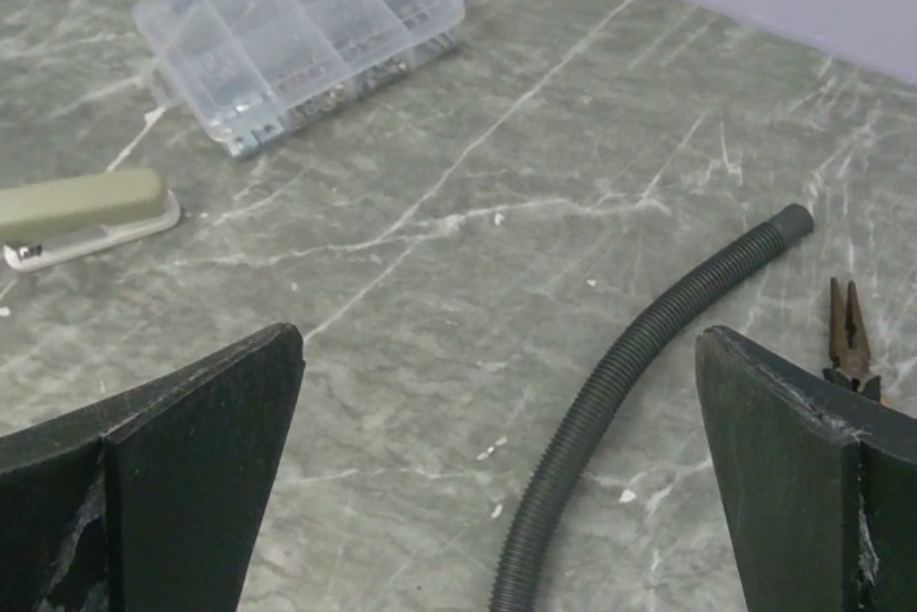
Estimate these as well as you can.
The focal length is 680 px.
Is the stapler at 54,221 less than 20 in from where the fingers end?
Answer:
Yes.
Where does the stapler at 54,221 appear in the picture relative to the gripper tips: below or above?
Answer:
Above.
